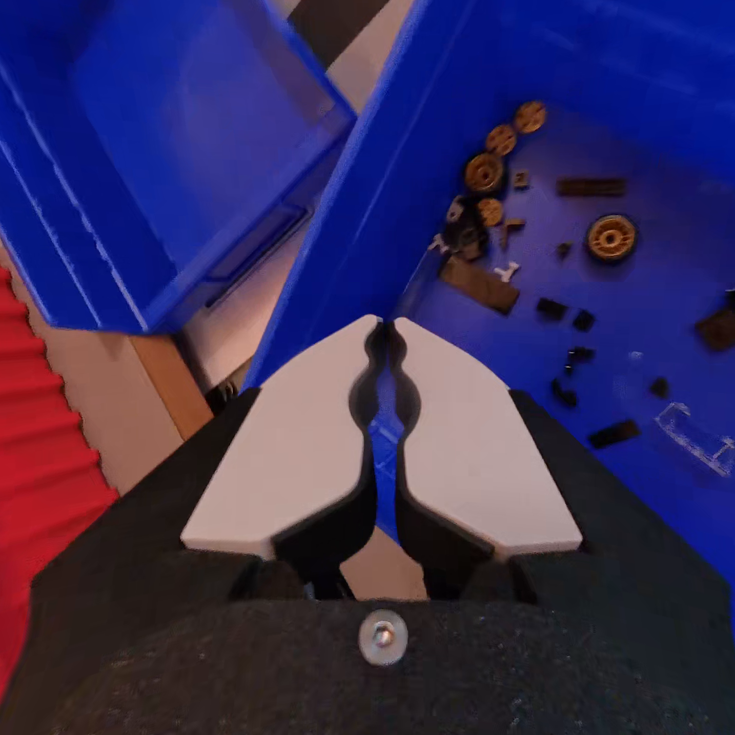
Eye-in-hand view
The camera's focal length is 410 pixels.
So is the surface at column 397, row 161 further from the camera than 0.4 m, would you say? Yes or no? No
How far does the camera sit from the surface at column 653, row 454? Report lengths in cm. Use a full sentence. From the viewpoint of this photo, the surface at column 653, row 454 is 21.0 cm away.
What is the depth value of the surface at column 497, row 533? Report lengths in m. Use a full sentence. Along the camera's viewing axis, the surface at column 497, row 533 is 0.065 m out.
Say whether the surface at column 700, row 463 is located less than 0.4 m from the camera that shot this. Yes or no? Yes
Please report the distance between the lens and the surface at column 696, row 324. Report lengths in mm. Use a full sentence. Measured from the camera, the surface at column 696, row 324 is 191 mm away.
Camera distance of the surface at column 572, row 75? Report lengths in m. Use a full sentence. From where the picture was taken, the surface at column 572, row 75 is about 0.176 m away.
